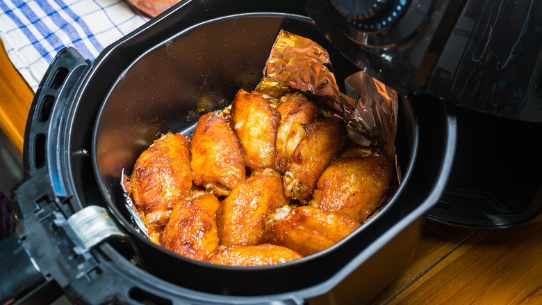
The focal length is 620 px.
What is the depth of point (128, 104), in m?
0.45
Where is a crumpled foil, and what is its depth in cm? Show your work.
Location: (322, 83)
Edges: (271, 50), (396, 131)
Apparent size = √((396 − 271)² + (131 − 50)²) = 149 px
Actual size ≈ 11.5 cm
Depth = focal length × actual size ÷ apparent size = 620 × 11.5 ÷ 149 = 47.9 cm
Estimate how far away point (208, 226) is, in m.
0.41
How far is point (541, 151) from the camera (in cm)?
37.9
